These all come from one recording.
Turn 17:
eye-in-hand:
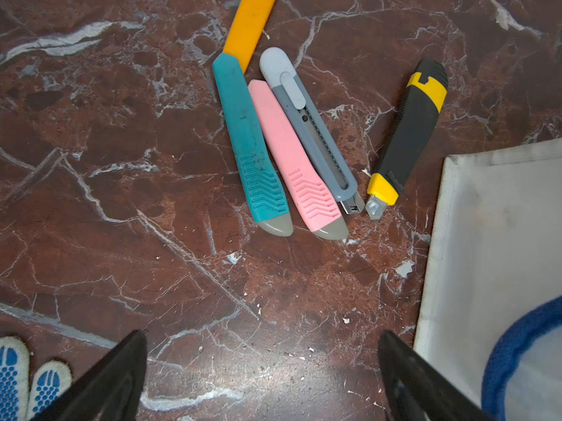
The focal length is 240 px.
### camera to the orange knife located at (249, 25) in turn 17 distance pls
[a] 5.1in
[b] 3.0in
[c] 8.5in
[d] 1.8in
c

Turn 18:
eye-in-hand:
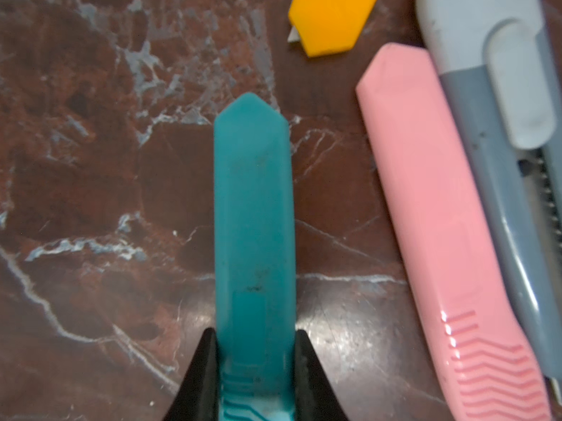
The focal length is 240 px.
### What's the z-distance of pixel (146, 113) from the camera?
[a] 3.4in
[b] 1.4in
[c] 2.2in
a

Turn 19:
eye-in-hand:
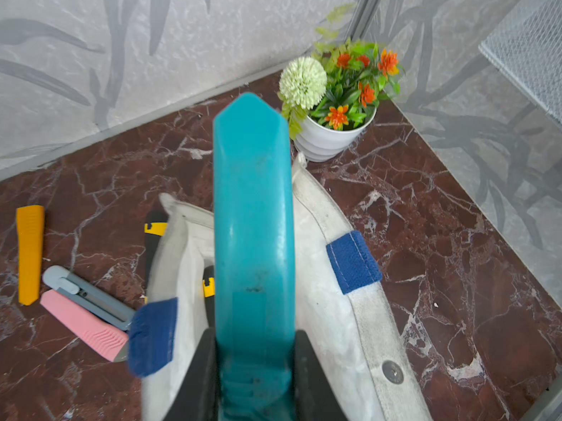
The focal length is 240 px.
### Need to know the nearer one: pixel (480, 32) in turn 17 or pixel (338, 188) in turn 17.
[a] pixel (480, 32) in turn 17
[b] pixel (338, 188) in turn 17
b

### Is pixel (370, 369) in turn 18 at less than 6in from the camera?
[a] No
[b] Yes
b

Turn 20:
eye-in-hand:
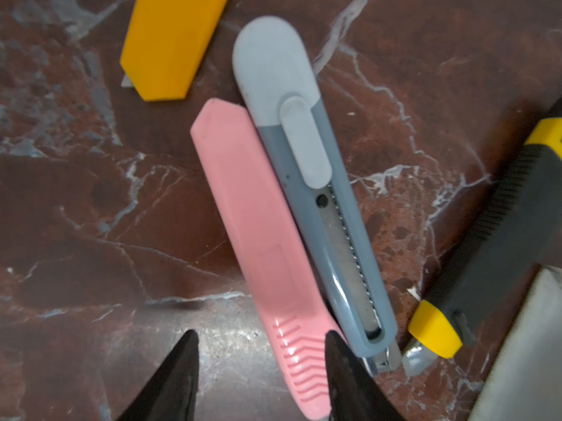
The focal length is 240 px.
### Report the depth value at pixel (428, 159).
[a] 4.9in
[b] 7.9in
a

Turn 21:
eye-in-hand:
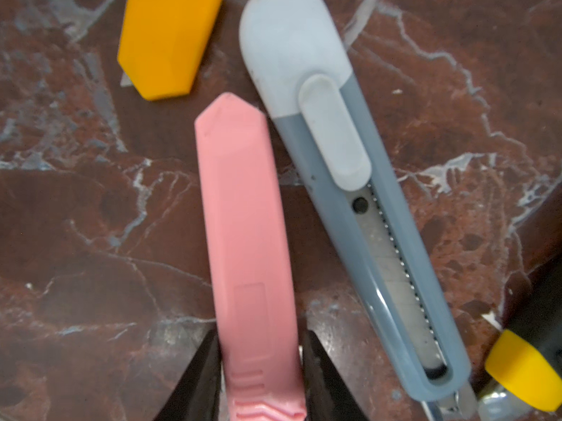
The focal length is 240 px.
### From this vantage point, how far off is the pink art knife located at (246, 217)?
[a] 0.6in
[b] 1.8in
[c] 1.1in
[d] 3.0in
d

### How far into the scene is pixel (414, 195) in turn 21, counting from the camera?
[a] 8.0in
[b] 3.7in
b

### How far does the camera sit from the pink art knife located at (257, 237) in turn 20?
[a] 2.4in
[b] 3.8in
b

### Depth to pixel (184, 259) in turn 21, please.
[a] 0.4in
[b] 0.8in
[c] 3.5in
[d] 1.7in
c

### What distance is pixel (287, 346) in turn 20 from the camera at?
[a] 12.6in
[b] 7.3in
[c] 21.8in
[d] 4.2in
d

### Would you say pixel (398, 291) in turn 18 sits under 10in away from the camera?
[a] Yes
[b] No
a

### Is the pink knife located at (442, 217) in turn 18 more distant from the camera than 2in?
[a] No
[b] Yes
b

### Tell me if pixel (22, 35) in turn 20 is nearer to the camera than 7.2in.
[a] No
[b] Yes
b

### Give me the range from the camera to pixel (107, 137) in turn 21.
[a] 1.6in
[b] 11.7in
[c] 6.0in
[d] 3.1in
d

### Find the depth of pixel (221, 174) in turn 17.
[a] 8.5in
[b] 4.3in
a

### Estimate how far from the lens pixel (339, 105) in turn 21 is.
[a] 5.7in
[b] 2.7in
b

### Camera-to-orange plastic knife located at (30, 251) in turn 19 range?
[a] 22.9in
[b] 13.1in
b

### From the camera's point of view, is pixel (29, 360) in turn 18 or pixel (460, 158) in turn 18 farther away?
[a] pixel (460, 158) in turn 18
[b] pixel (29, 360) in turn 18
b

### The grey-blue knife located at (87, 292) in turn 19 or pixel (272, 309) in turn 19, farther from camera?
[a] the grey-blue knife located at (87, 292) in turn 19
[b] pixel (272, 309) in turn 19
a

